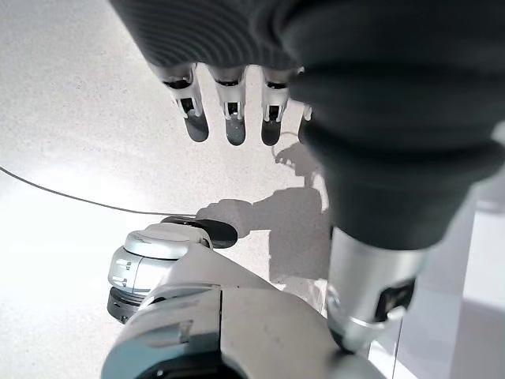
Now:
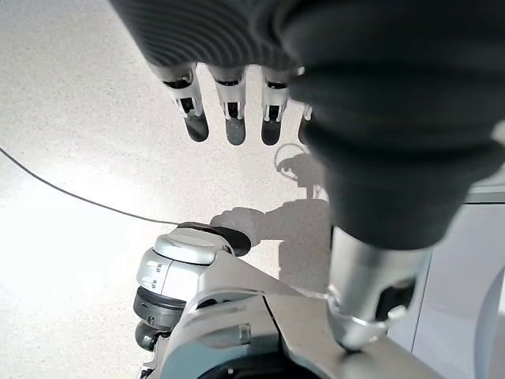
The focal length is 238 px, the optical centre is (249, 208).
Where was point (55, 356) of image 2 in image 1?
[45, 358]
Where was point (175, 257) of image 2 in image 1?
[146, 253]
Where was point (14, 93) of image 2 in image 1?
out of view
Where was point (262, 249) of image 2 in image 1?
[250, 240]
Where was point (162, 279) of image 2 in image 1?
[132, 277]
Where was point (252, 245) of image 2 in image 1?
[240, 236]
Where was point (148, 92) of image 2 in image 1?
[121, 84]
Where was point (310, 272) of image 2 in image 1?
[299, 259]
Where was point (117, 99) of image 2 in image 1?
[88, 92]
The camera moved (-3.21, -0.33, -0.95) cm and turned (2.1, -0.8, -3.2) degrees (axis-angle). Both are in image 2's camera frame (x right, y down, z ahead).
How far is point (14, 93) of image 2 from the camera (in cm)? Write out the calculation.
Match in image 1: out of view, so can't triangulate
Depth ≈ 55.8 cm
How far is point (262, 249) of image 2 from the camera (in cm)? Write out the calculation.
Match in image 1: (250, 240)
Lens distortion: small
Corrected for the turn = (250, 240) rotated by (-2.1, 0.8, 3.2) degrees = (251, 249)
Parallax in x = 251 - 262 = -11 px
Pixels from centre = 251 - 249 = 2 px
Depth = (focal length · move right - pixels from centre · move ahead) / parallax = (238 · (-3.21) - 2 · (-0.95)) / (-11) = (-763.98 - (-1.9)) / (-11) = -762.08 / (-11) = 69.3 cm
